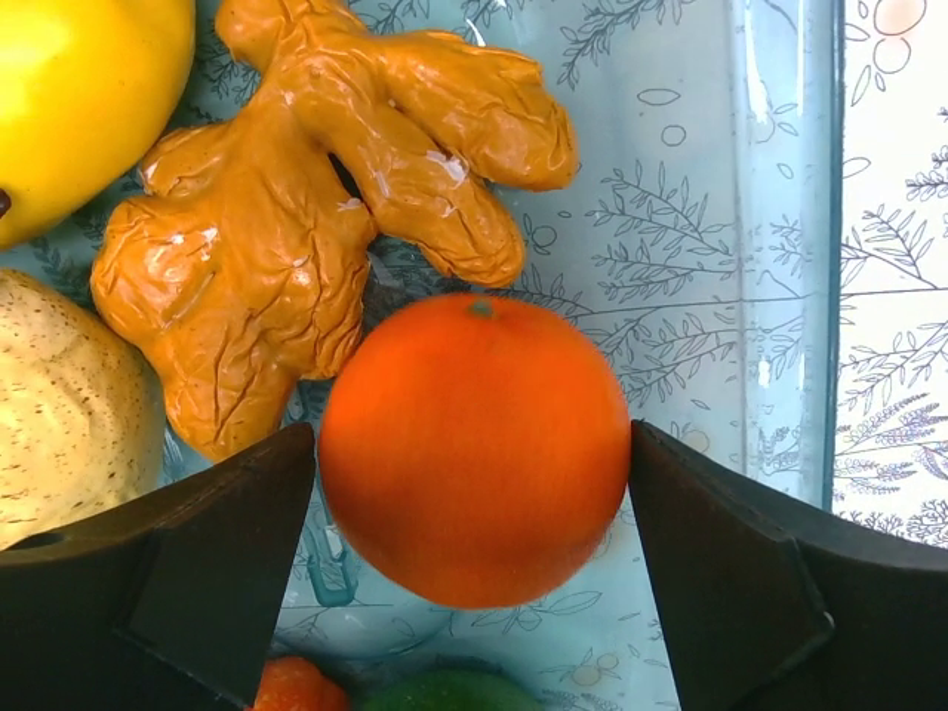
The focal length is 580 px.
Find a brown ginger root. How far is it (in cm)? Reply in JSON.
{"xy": [231, 270], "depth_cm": 14.0}
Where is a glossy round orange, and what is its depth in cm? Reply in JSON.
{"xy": [476, 436], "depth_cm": 11.2}
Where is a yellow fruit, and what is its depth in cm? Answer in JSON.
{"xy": [94, 70], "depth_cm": 11.6}
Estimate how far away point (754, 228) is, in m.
0.168
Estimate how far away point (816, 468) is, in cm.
19.4
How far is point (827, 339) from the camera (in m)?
0.179
